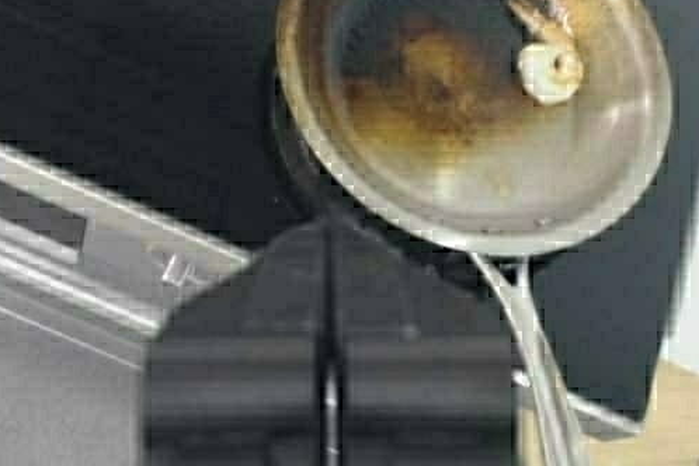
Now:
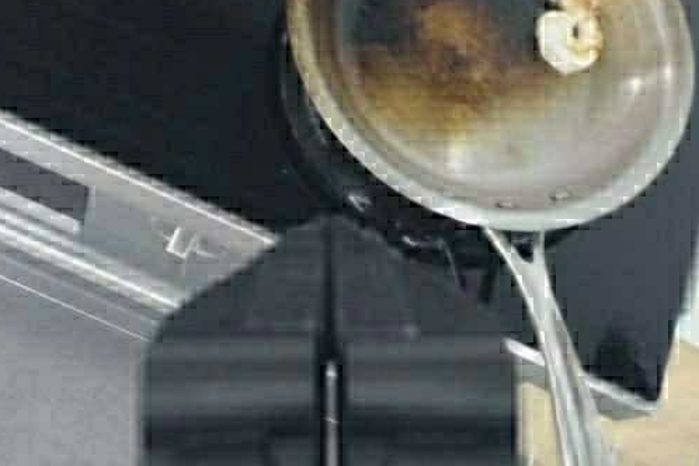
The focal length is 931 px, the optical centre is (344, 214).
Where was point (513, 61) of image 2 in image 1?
[496, 92]
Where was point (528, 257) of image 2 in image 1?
[514, 283]
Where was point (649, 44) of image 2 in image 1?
[627, 76]
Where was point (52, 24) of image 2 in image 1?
[50, 61]
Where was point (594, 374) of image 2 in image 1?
[583, 396]
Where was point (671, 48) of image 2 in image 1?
[649, 80]
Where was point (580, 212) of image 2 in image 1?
[568, 234]
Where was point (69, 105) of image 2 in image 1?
[66, 139]
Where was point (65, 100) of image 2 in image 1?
[62, 134]
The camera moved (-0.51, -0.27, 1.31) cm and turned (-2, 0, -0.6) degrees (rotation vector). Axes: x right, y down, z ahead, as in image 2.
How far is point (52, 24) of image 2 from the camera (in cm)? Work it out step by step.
Match in image 1: (50, 61)
Lens distortion: small
Without the rotation = (50, 61) rotated by (2, 0, 0.6) degrees = (50, 24)
Disparity in x = 50 - 52 = -2 px, too small to triangulate
Depth by eye ≈ 43.3 cm
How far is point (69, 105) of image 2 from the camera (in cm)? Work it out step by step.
Match in image 1: (66, 139)
Lens distortion: small
Without the rotation = (66, 139) rotated by (2, 0, 0.6) degrees = (66, 103)
Disparity in x = 66 - 69 = -3 px, too small to triangulate
Depth by eye ≈ 42.7 cm
